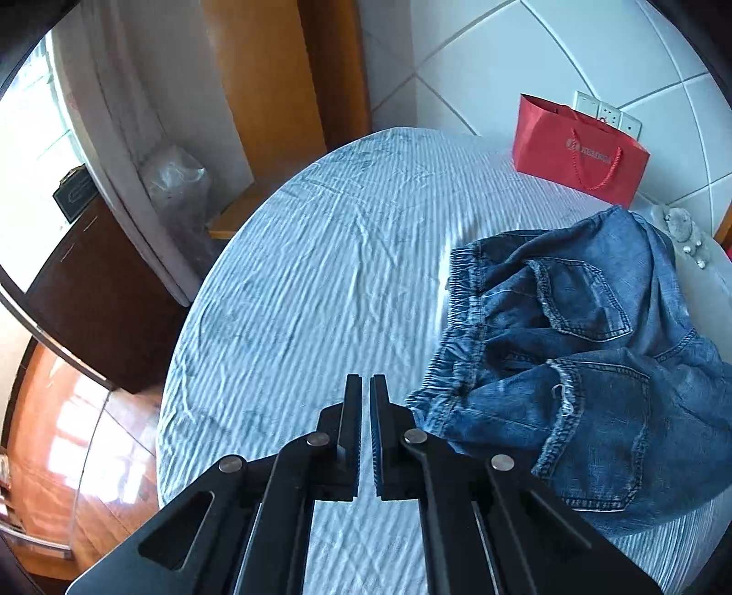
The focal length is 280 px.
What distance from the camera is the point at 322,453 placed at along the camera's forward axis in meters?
0.075

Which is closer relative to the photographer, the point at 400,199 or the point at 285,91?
the point at 400,199

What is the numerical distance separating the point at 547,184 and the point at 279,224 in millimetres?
444

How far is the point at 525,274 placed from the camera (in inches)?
9.54

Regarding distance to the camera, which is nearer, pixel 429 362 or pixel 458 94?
pixel 429 362

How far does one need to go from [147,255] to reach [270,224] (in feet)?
3.098

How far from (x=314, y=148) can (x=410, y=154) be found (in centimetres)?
34.4

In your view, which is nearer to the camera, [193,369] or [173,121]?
[193,369]

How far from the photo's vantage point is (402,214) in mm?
343

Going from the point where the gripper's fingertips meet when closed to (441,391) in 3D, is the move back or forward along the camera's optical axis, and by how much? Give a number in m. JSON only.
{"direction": "forward", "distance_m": 0.045}

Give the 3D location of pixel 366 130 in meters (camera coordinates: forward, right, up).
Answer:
(0.630, 0.011, 0.471)

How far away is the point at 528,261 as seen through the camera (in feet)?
0.838

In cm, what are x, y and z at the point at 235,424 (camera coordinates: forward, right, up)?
(21.3, -11.0, -9.9)

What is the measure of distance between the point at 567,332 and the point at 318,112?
70.0 cm

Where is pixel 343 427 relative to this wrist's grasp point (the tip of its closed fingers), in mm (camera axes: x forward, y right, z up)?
(-44, -6, -4)

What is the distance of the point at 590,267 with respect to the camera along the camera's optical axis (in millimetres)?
247

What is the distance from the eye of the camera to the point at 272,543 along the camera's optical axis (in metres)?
0.041

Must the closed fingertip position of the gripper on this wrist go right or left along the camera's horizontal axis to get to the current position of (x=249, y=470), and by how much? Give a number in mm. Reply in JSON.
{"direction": "left", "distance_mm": 33}

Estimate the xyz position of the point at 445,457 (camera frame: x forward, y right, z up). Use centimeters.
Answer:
(6.8, 2.3, -4.1)

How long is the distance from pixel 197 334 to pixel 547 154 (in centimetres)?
57.1

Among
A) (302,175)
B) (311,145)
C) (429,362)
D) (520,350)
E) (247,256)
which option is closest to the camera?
(520,350)

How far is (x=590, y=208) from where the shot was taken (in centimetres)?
33.4

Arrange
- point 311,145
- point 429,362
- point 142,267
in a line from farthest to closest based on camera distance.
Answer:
point 142,267
point 311,145
point 429,362

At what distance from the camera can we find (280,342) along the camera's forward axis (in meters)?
0.255

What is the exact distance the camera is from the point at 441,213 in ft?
1.110

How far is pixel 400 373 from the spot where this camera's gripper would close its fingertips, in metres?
0.103

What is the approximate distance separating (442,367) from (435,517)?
14.8 centimetres
